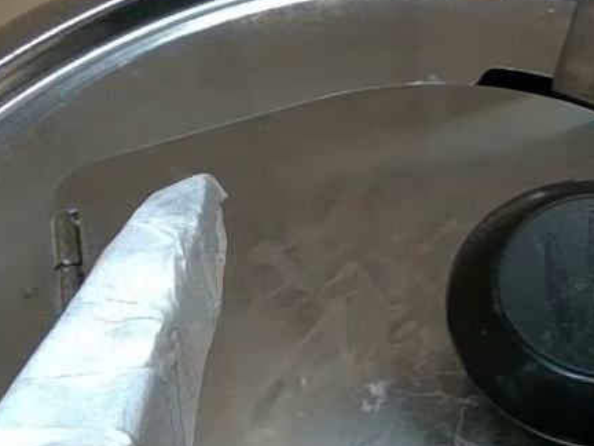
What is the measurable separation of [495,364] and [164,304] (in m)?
0.052

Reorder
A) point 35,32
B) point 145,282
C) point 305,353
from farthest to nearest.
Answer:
point 35,32 → point 305,353 → point 145,282

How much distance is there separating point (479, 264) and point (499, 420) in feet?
0.079

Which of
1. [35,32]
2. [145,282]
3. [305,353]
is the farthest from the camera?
[35,32]

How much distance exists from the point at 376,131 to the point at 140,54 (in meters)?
0.060

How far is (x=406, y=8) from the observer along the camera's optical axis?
18.5 centimetres

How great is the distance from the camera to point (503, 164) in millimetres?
151

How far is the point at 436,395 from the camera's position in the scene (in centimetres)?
13.2

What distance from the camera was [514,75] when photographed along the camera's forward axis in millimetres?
170

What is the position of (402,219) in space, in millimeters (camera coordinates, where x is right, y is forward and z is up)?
(18, 147, 1)

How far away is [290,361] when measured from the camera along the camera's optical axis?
0.137m

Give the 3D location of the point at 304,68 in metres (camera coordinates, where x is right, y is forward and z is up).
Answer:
(0.002, 0.181, 0.031)

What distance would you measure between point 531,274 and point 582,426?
0.023m

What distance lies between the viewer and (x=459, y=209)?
0.147m

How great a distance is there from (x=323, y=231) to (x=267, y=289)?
0.044 feet

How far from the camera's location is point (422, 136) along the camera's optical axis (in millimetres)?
155

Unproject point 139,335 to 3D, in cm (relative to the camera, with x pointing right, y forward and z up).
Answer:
(-1.5, 9.0, -1.1)

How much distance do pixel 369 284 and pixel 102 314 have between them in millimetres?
58

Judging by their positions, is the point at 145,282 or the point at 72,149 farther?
the point at 72,149

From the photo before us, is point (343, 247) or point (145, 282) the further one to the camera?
point (343, 247)

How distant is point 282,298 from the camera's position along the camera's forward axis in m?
0.143

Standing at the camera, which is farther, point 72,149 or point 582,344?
point 72,149

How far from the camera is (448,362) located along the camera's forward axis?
135 mm
